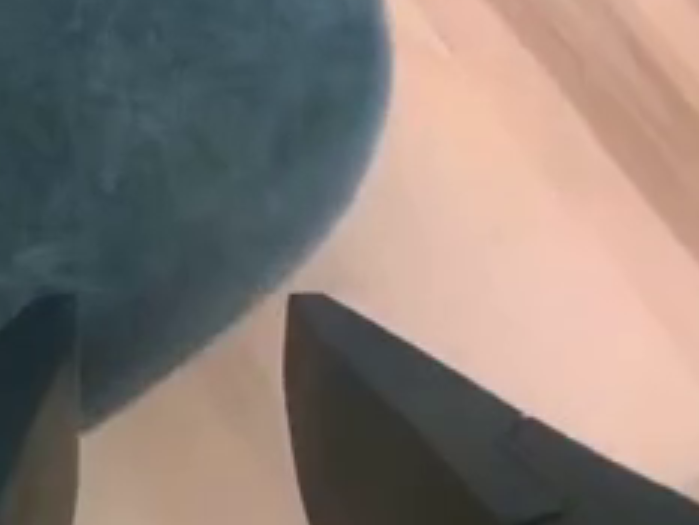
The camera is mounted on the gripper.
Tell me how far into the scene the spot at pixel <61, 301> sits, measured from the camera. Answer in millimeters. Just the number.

98

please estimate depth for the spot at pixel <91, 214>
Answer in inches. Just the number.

4.7

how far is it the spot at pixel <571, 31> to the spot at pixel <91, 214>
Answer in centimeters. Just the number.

20.9

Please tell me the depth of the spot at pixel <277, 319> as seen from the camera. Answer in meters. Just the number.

0.262

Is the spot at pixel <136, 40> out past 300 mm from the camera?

no

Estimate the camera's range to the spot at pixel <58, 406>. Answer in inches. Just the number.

3.1

